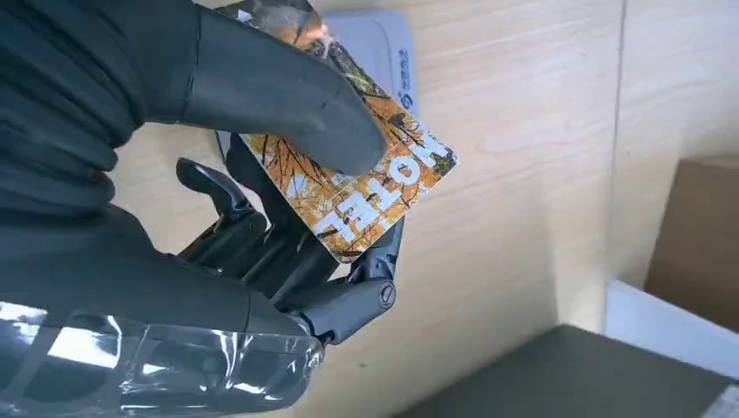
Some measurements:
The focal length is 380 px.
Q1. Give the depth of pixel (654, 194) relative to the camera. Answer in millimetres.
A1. 435 millimeters

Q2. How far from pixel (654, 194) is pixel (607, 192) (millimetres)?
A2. 86 millimeters

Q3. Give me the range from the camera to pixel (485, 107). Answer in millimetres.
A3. 303 millimeters

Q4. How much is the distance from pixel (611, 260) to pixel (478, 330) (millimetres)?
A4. 195 millimeters

